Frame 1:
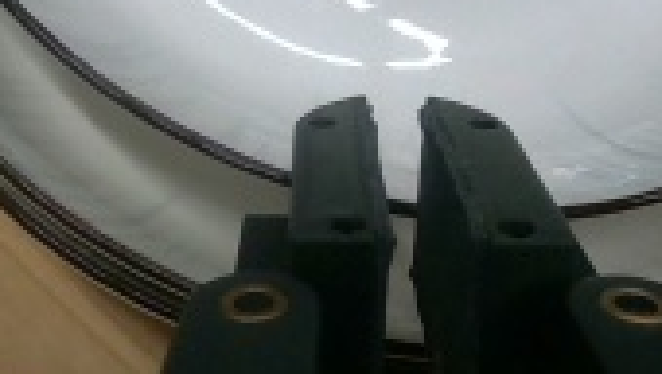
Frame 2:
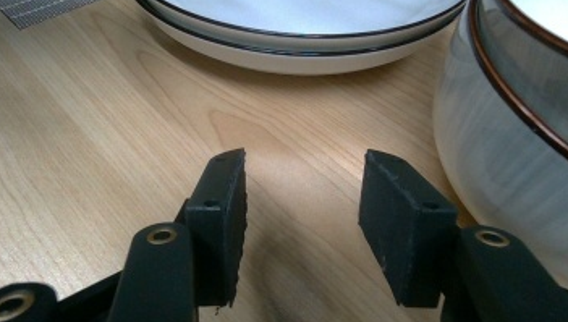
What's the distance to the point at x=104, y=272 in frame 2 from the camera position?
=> 111 millimeters.
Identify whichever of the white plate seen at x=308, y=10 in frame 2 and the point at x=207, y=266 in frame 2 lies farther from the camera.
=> The white plate seen at x=308, y=10 in frame 2.
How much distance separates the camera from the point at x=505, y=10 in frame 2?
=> 74 millimeters.
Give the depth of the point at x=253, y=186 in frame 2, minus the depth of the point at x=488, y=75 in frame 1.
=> -29 millimeters.
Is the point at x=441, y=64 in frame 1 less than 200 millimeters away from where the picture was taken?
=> Yep.
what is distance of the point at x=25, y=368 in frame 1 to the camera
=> 132 millimeters.
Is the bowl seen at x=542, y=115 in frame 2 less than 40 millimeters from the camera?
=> Nope.
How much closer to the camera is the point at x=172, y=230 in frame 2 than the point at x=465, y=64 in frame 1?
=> 95 millimeters.
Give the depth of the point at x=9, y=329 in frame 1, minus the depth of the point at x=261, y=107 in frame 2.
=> -23 millimeters.
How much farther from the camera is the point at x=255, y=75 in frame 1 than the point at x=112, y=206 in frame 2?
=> 27 millimeters.
